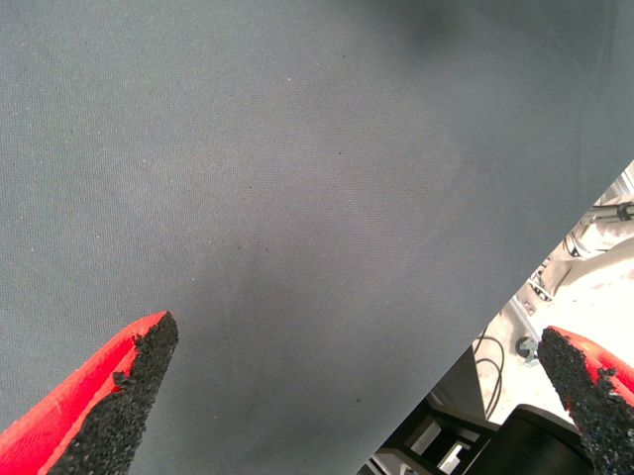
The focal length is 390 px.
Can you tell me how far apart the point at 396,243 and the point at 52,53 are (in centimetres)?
17.4

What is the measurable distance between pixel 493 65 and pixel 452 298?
145mm

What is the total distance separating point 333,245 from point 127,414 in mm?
130

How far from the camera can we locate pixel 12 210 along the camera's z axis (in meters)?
0.15

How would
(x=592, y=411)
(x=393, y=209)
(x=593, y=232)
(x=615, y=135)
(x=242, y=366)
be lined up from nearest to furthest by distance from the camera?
(x=592, y=411), (x=242, y=366), (x=393, y=209), (x=615, y=135), (x=593, y=232)

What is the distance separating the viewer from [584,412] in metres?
0.08

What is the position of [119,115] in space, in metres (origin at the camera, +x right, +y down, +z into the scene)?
(-0.086, -0.053, 0.160)

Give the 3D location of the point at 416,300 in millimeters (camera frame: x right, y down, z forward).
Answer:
(50, 32, 208)

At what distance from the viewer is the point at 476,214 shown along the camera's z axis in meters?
0.23

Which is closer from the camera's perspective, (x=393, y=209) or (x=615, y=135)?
(x=393, y=209)

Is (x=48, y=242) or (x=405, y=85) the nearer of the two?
(x=48, y=242)

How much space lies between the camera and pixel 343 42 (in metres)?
0.20

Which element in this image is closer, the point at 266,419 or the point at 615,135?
the point at 266,419

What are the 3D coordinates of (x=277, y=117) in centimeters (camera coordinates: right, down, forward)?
(-2.2, -6.0, 18.5)

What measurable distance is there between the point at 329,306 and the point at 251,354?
0.04m

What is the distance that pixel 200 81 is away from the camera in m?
0.17

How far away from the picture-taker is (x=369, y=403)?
19.5 cm

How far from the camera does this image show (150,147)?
164 millimetres

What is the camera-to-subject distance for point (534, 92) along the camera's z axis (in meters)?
0.25

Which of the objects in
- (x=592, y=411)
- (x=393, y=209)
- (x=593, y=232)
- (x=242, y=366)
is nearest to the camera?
(x=592, y=411)

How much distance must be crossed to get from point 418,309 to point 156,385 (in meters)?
0.15

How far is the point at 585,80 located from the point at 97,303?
32.3 cm

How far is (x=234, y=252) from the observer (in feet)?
0.57
